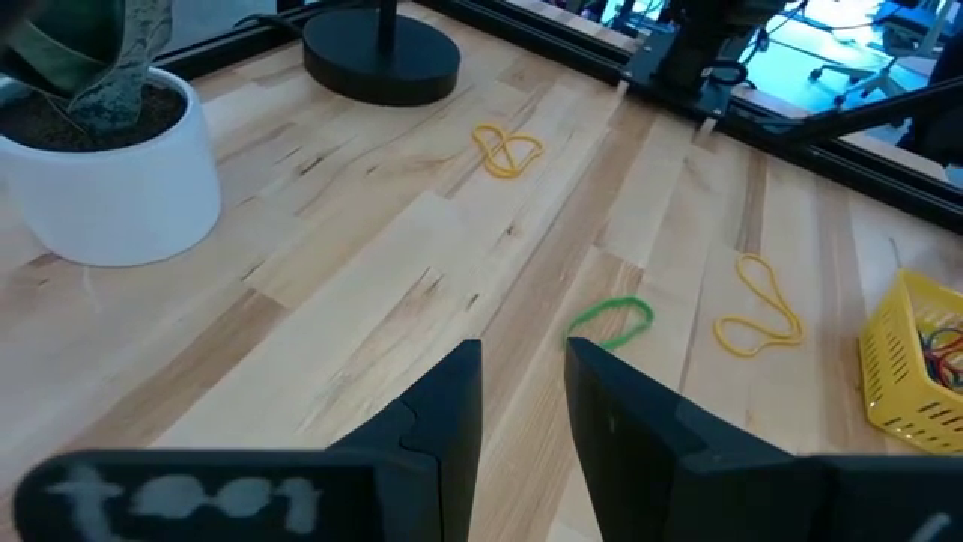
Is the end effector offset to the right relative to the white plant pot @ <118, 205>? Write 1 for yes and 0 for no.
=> 1
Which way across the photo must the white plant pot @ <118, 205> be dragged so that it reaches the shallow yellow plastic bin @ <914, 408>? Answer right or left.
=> right
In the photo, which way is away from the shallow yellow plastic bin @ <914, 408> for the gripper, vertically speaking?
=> up
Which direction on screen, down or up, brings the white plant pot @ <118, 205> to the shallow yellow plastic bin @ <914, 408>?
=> down
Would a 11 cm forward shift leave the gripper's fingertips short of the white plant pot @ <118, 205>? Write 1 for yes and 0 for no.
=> 1
